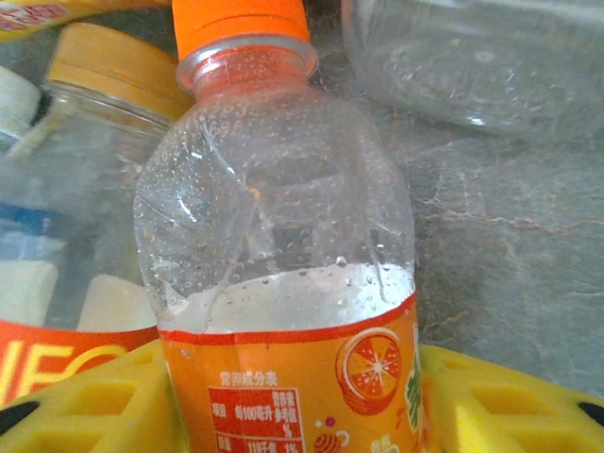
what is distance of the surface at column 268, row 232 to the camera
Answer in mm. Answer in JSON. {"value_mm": 63}
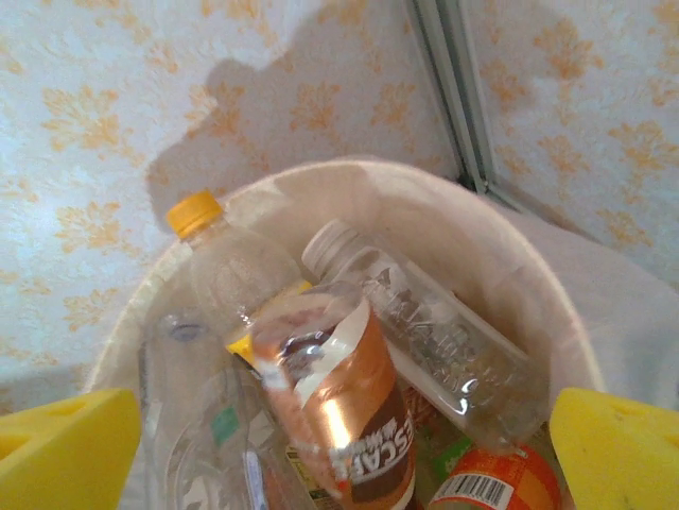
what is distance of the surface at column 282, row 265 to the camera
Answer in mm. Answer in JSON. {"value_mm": 258}
